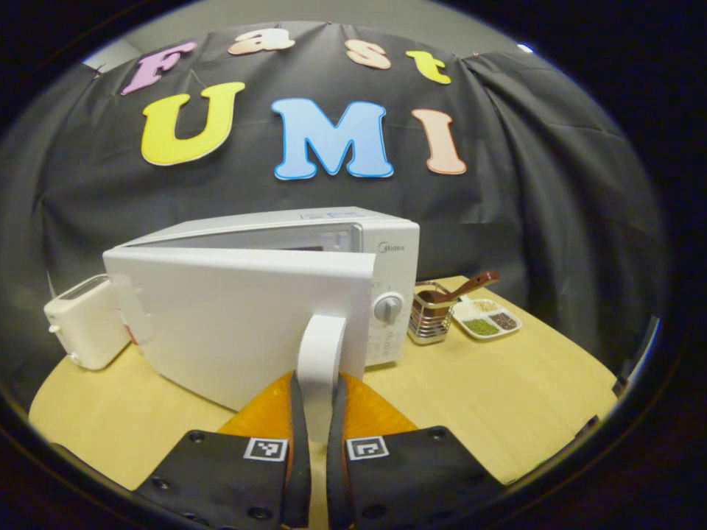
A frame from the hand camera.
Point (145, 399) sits 21.2 cm from the camera.
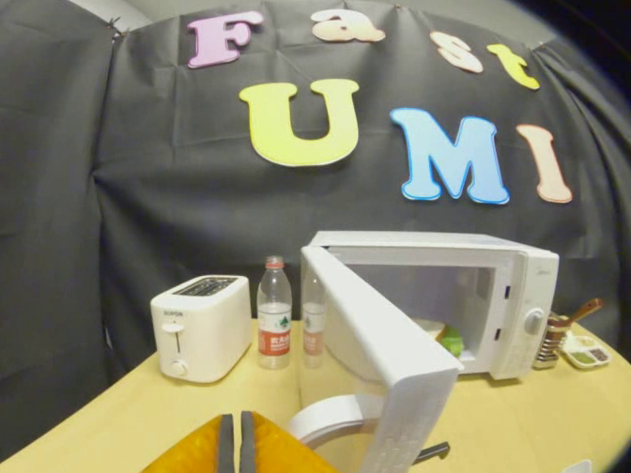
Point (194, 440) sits 9.1 cm from the camera.
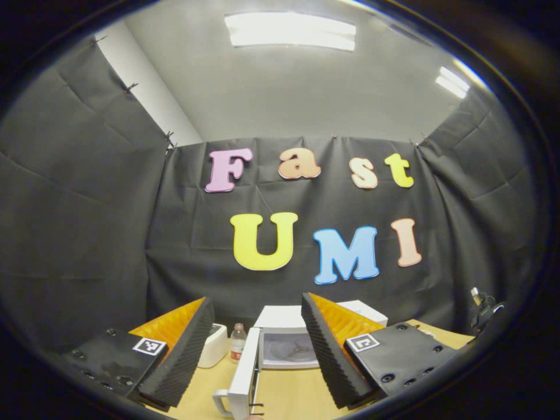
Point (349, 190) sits 103.5 cm from the camera.
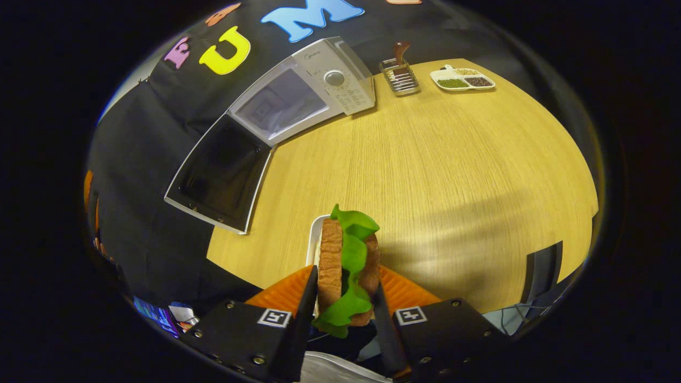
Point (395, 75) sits 30.2 cm from the camera.
